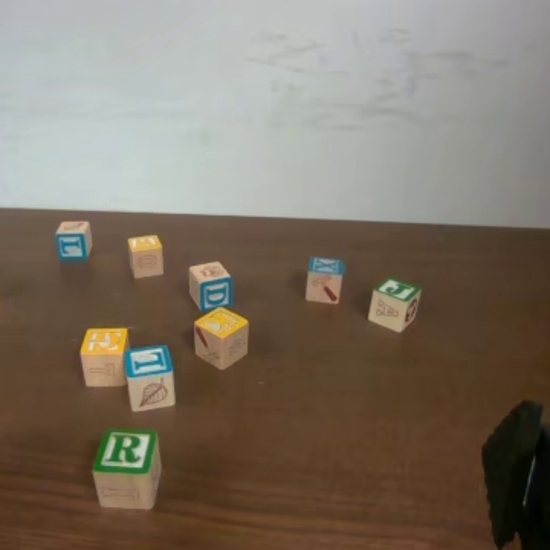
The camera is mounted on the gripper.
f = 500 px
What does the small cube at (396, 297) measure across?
I'd say 3.5 centimeters.
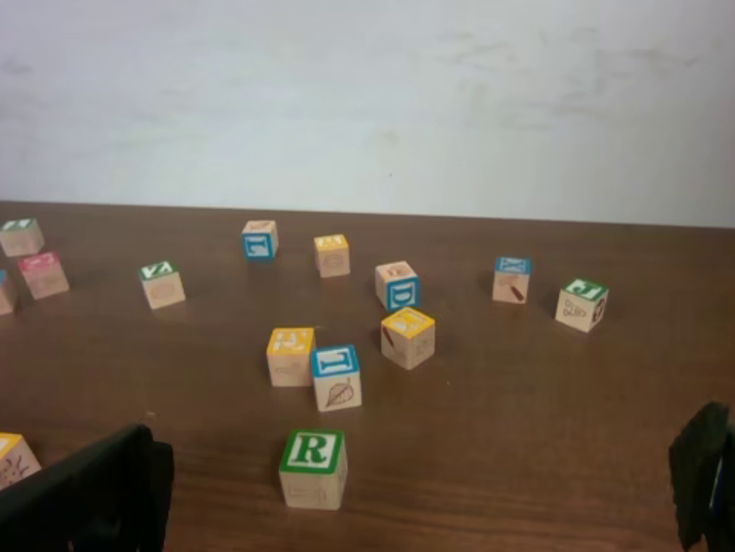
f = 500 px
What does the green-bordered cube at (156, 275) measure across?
I'd say 3.2 centimeters.
